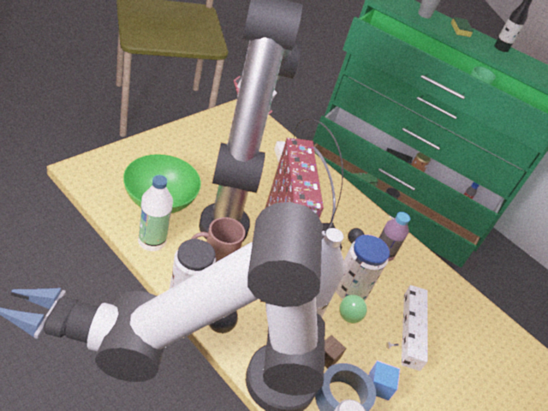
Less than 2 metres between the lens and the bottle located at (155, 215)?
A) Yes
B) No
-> A
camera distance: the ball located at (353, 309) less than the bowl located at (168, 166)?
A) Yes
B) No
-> A
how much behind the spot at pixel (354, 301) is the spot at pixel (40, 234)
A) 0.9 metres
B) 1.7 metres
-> A
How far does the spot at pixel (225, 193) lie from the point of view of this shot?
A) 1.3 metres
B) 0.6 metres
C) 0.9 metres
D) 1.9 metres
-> A
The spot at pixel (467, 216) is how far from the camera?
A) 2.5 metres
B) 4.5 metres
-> A
